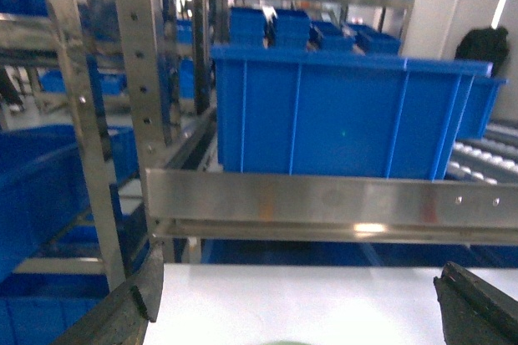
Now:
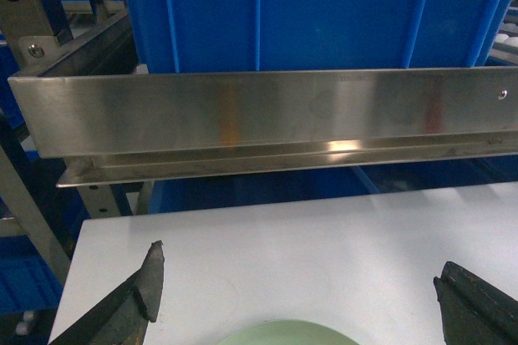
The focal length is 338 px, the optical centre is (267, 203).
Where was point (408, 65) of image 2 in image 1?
[388, 176]
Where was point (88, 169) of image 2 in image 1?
[172, 227]
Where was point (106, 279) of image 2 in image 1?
[171, 304]
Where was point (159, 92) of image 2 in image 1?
[228, 183]
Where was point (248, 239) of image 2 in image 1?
[273, 289]
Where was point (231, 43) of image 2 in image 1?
[275, 158]
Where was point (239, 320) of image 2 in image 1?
[261, 342]
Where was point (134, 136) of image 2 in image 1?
[208, 208]
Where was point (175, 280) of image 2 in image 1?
[219, 310]
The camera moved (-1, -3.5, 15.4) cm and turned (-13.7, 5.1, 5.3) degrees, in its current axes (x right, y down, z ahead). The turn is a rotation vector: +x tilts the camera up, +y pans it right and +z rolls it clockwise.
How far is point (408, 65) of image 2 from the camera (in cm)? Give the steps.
Same point in image 1: (388, 176)
Lens distortion: small
With the camera's turn undone = (388, 176) rotated by (13.7, -5.1, -5.3) degrees = (353, 83)
Shift in x = 353 - 408 = -55 px
Pixels from centre = 353 - 267 = 86 px
Depth = (focal length * move right - pixels from centre * move ahead) / shift = (338 * (-1) - 86 * 15.4) / (-55) = (-338 - 1324.4) / (-55) = -1662.4 / (-55) = 30.2 cm
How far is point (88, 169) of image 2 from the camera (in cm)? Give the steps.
Same point in image 1: (172, 227)
Lens distortion: small
With the camera's turn undone = (172, 227) rotated by (13.7, -5.1, -5.3) degrees = (136, 156)
Shift in x = 136 - 88 = 48 px
Pixels from centre = 136 - 267 = -131 px
Depth = (focal length * move right - pixels from centre * move ahead) / shift = (338 * (-1) - (-131) * 15.4) / 48 = (-338 - (-2017.4)) / 48 = 1679.4 / 48 = 35.0 cm
